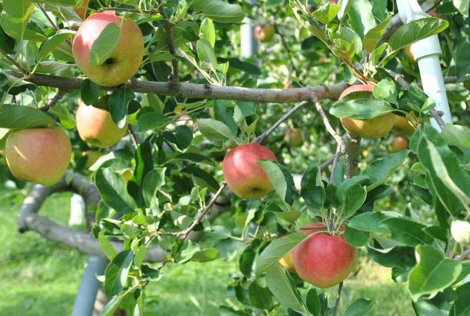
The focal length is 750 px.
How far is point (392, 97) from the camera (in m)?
0.863
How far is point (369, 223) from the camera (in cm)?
73.0
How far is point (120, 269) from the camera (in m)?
0.995
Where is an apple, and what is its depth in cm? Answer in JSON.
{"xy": [120, 53], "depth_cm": 85.2}
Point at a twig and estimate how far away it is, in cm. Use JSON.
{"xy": [335, 136], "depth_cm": 86.9}
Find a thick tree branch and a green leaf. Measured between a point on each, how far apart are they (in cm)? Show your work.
Thick tree branch: at (197, 89), depth ~ 95.5 cm
Green leaf: at (416, 32), depth ~ 88.2 cm
Offset in the image plane ~ 26.7 cm
Depth offset = 95.5 - 88.2 = 7.3 cm
Distance = sqrt(offset in the image plane**2 + depth offset**2) = sqrt(26.7**2 + 7.3**2) = 27.7 cm
